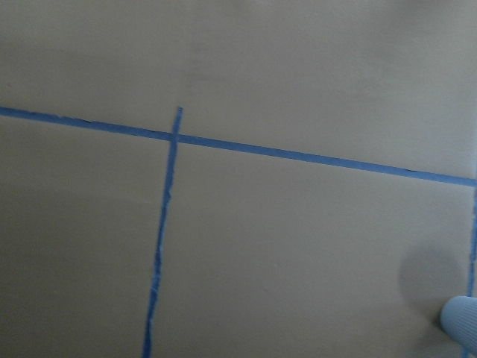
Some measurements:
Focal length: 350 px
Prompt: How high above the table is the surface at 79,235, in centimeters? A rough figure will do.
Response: It's 0 cm up.

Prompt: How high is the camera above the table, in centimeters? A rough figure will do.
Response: It's 42 cm up.

